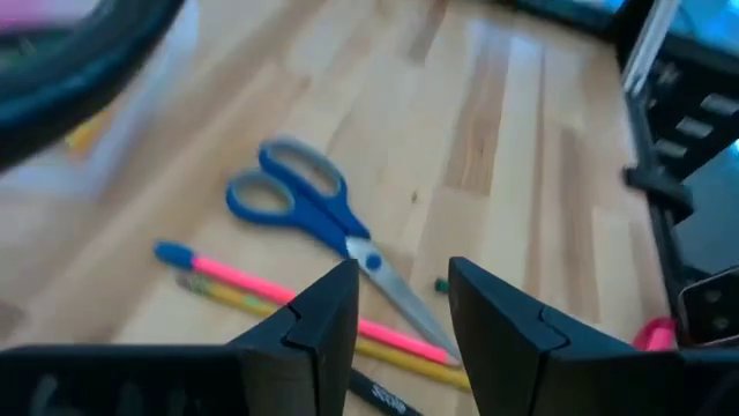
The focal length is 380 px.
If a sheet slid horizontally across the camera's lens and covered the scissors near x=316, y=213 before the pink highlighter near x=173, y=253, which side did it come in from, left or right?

right

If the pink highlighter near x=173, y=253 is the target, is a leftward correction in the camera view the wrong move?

no

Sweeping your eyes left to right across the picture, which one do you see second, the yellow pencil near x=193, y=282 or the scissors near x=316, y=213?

the scissors

